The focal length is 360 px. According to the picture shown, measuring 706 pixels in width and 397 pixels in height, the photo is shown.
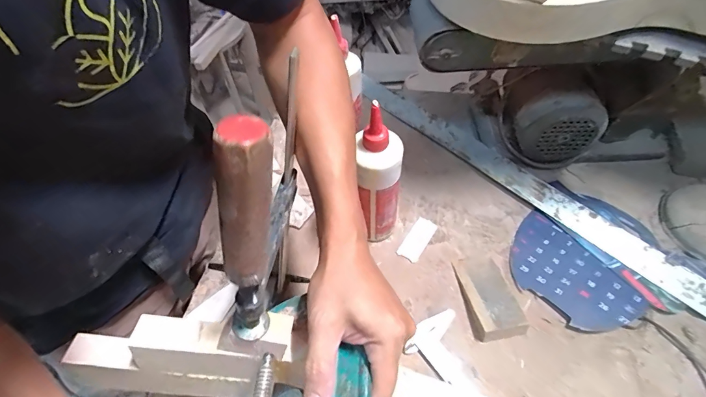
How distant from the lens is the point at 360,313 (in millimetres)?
274

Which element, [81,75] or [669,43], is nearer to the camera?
[81,75]

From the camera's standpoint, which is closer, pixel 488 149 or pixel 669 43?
pixel 669 43

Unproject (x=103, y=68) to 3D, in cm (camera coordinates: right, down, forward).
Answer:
(-14.7, -7.6, 21.1)

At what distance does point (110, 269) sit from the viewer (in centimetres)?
33.7

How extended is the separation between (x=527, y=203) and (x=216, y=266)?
0.49 m

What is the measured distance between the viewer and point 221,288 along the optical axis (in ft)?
1.72

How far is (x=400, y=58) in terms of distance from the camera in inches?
59.30

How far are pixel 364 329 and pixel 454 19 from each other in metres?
0.34

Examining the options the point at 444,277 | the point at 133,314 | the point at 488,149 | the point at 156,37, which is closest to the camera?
the point at 156,37

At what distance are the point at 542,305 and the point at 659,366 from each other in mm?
136

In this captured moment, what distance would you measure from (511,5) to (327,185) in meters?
0.26

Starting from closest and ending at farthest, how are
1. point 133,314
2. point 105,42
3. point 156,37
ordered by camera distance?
1. point 105,42
2. point 156,37
3. point 133,314

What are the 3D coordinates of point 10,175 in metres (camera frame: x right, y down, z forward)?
(-0.191, -0.013, 0.202)

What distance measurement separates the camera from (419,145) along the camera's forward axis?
2.170 ft

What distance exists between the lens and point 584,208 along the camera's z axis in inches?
21.66

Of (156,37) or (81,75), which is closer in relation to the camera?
(81,75)

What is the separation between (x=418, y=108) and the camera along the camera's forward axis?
70.6 cm

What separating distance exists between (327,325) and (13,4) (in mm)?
248

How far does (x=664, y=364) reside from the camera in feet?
1.44

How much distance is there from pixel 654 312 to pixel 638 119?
0.31m

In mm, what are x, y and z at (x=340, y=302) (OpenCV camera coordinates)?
(-9, 79, 277)

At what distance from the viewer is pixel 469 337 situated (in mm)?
469
